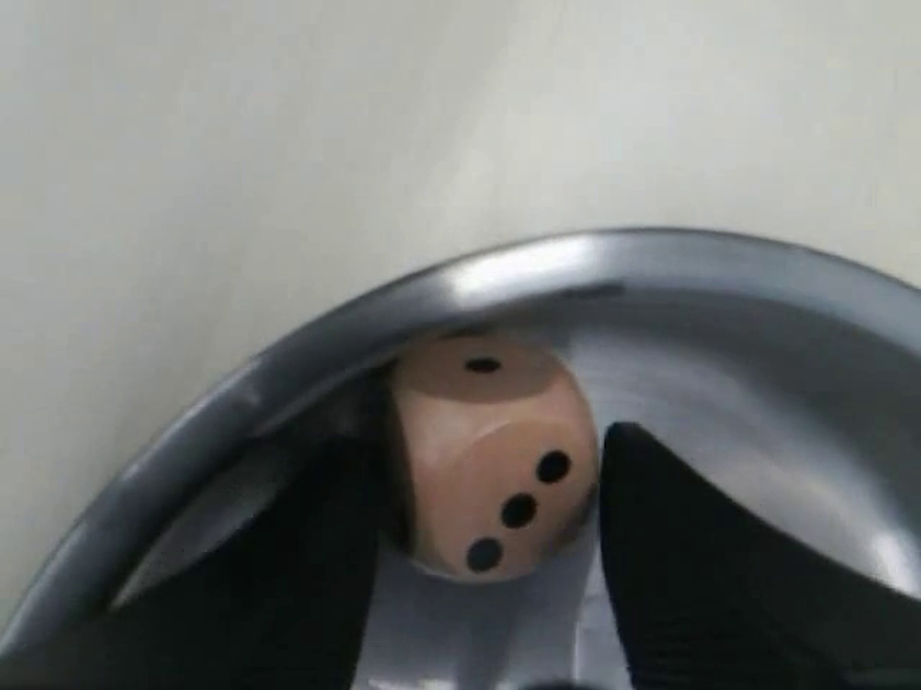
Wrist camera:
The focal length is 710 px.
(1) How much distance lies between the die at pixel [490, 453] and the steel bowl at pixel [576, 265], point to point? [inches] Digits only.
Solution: 1.1
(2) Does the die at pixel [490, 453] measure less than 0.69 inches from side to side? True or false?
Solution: False
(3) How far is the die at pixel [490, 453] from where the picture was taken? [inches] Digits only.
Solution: 3.9
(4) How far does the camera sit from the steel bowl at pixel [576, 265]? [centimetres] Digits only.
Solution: 10.0
